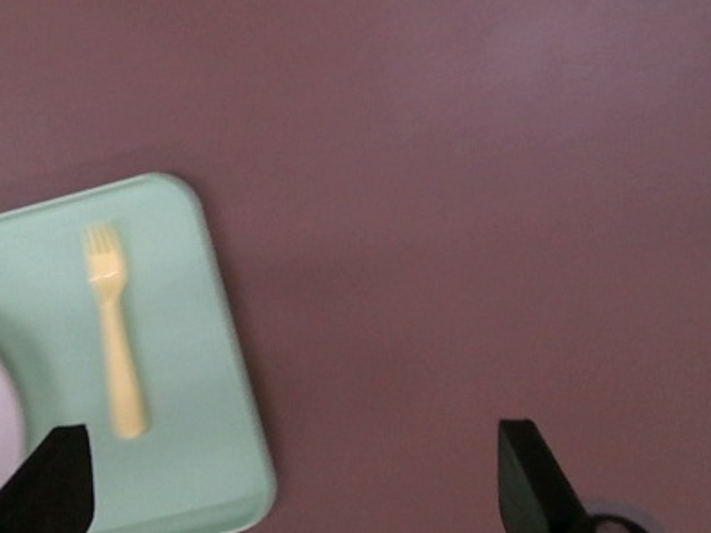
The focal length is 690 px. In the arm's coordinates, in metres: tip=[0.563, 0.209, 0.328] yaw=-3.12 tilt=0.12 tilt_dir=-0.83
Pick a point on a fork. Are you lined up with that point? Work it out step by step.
Fork: at (100, 242)
Spot straight below the gripper: (358, 253)
Error right in the image ≈ -0.185 m
Error up in the image ≈ 0.009 m
Image right, in the arm's axes = (cos(yaw), sin(yaw)) = (cos(-3.12), sin(-3.12)) = (-1.000, -0.022)
Image up, in the arm's axes = (-sin(yaw), cos(yaw)) = (0.022, -1.000)
Move = error right × image right + error up × image up = -0.185 × (-1.000, -0.022) + 0.009 × (0.022, -1.000) = (0.185, -0.005) m
Goal = tip + move = (0.563, 0.209) + (0.185, -0.005) = (0.748, 0.204) m
Length of the move = √(0.185² + (-0.005)²) = 0.185 m
Lined up (within 0.02 m)? 0.185 ≥ 0.02, so no
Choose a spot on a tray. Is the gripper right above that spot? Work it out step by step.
Tray: at (192, 480)
Spot straight below the gripper: (358, 253)
Error right in the image ≈ -0.123 m
Error up in the image ≈ -0.165 m
Image right, in the arm's axes = (cos(yaw), sin(yaw)) = (cos(-3.12), sin(-3.12)) = (-1.000, -0.022)
Image up, in the arm's axes = (-sin(yaw), cos(yaw)) = (0.022, -1.000)
Move = error right × image right + error up × image up = -0.123 × (-1.000, -0.022) + (-0.165) × (0.022, -1.000) = (0.119, 0.168) m
Goal = tip + move = (0.563, 0.209) + (0.119, 0.168) = (0.682, 0.377) m
Length of the move = √(0.119² + 0.168²) = 0.206 m
Lined up (within 0.02 m)? 0.206 ≥ 0.02, so no
